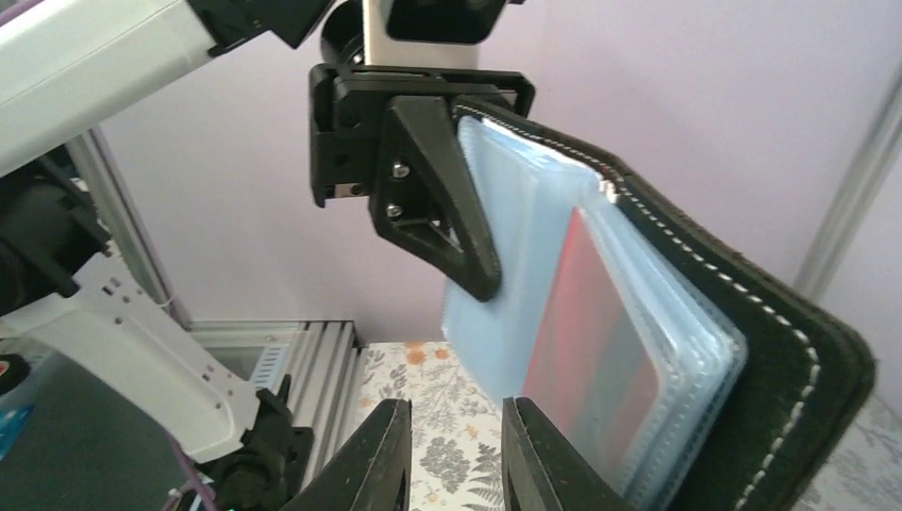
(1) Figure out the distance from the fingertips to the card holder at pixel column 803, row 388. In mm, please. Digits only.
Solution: 59
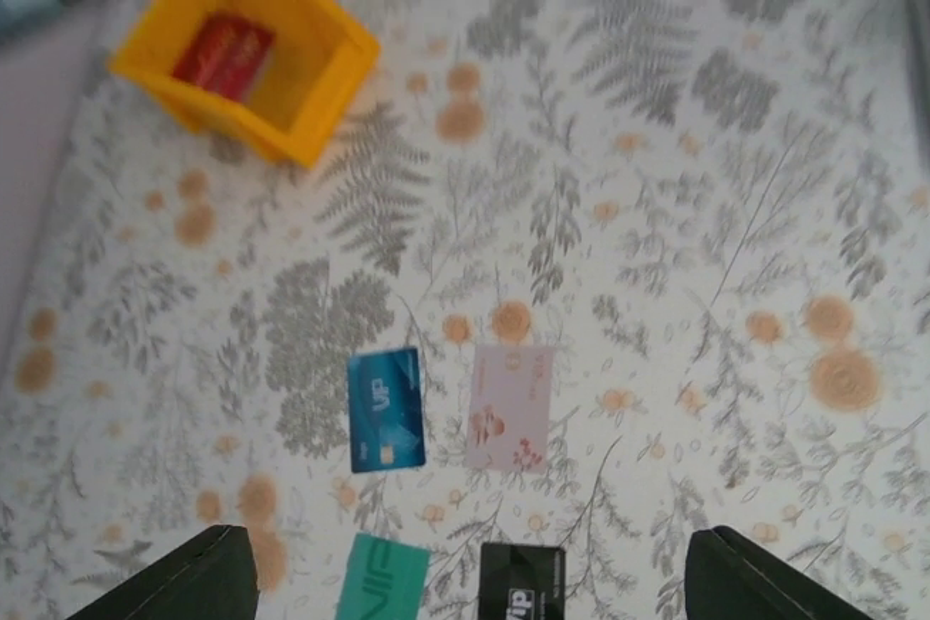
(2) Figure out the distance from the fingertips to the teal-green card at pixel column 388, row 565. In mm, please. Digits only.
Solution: 332
